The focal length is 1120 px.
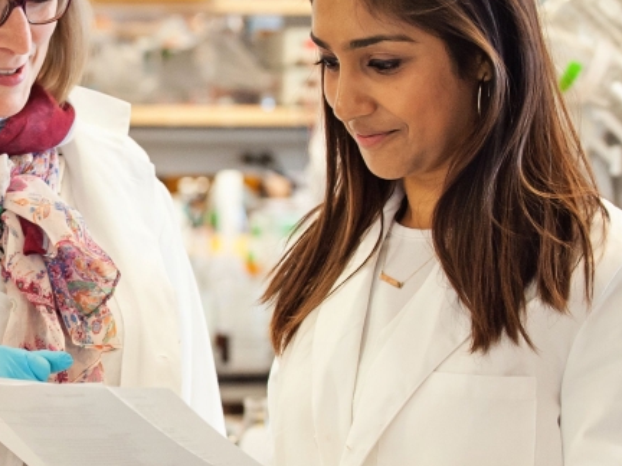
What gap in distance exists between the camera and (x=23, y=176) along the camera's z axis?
154cm

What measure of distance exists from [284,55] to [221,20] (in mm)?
310

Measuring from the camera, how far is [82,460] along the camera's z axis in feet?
3.80

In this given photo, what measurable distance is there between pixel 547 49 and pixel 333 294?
0.43 meters

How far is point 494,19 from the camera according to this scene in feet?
4.23

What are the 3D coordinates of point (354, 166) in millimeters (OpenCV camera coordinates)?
(60, -92, 1543)

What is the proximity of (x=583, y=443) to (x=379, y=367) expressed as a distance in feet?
0.88

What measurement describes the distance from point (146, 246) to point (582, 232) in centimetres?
70

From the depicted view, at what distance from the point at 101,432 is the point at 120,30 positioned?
354cm

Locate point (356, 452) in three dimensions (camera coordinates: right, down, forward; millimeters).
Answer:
(54, 261, 1349)

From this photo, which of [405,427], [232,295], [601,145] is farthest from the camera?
[232,295]

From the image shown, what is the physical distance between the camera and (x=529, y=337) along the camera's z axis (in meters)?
1.27

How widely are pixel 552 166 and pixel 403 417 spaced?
35 centimetres

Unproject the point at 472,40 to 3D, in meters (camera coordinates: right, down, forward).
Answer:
(0.18, -0.22, 1.27)

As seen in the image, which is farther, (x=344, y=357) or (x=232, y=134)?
(x=232, y=134)

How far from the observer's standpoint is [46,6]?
4.89 feet

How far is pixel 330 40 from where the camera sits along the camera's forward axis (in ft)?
4.35

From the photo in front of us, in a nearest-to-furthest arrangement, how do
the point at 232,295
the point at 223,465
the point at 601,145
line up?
the point at 223,465
the point at 601,145
the point at 232,295

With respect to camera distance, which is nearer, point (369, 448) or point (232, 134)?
point (369, 448)

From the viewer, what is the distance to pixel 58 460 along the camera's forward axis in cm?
117

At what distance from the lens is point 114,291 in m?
1.58

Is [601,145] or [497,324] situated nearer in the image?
[497,324]

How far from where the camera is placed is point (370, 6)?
130 centimetres
